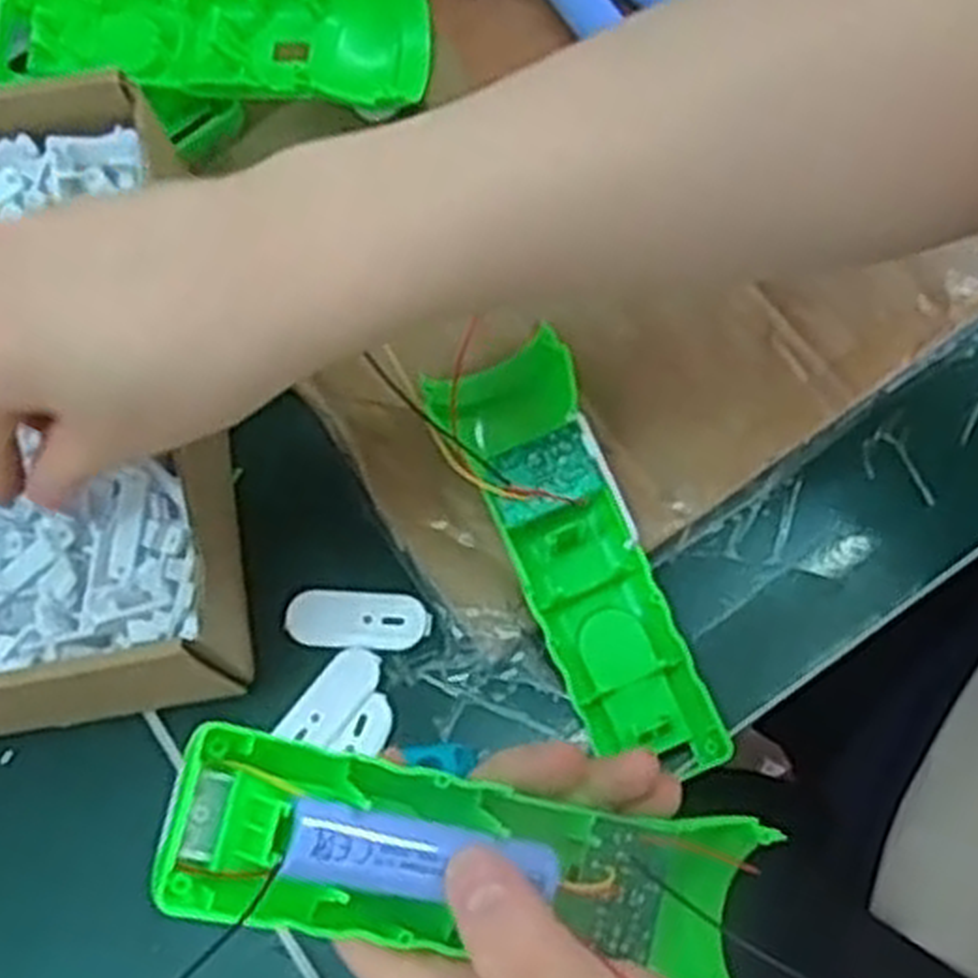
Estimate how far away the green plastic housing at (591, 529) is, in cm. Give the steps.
Opposite edges: (502, 358), (689, 778)
Real size ≈ 15.8 cm
Size in pixels = √((689 − 502)² + (778 − 358)²) = 460 px
Focal length ≈ 1200 px
Distance from the camera = focal length × real size ÷ size in pixels = 1200 × 15.8 ÷ 460 = 41.2 cm
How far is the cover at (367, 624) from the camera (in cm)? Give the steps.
Opposite edges: (284, 615), (431, 625)
Real size ≈ 5.2 cm
Size in pixels = √((431 − 284)² + (625 − 615)²) = 147 px
Distance from the camera = focal length × real size ÷ size in pixels = 1200 × 5.2 ÷ 147 = 42.4 cm
